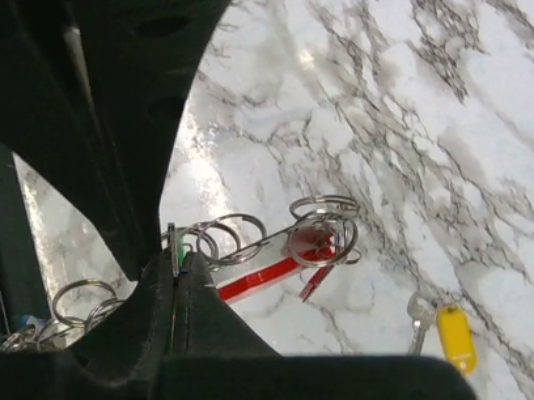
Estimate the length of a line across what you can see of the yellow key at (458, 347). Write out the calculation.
Actual span ≈ 4.8 cm
Endpoints: (447, 306), (465, 372)
Apparent span = √((465 − 447)² + (372 − 306)²) = 68 px
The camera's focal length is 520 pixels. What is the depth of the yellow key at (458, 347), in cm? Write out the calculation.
Distance from the camera = focal length × actual span ÷ apparent span = 520 × 4.8 ÷ 68 = 36.7 cm
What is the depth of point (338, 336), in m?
0.380
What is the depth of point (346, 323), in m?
0.383
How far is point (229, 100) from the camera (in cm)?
43.9
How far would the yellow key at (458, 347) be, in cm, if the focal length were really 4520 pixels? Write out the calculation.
Distance from the camera = focal length × actual span ÷ apparent span = 4520 × 4.8 ÷ 68 = 319.1 cm
